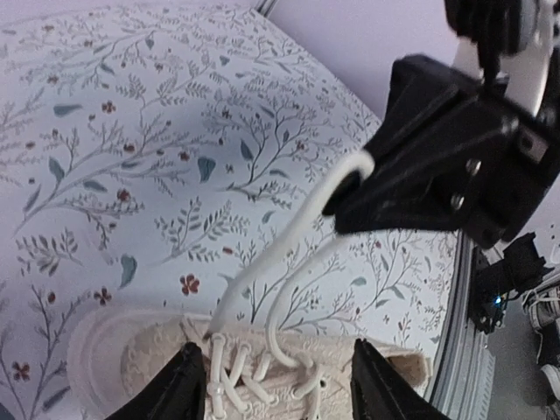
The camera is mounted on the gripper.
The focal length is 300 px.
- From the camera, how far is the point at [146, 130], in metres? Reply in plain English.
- Roughly 0.276 metres from the viewpoint.
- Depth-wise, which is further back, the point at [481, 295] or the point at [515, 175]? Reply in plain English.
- The more distant is the point at [481, 295].
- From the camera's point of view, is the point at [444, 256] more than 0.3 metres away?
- yes
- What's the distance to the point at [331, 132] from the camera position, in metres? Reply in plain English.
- 0.456 metres.
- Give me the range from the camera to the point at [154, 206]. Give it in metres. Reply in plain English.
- That's 0.239 metres.
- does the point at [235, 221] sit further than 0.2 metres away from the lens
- yes
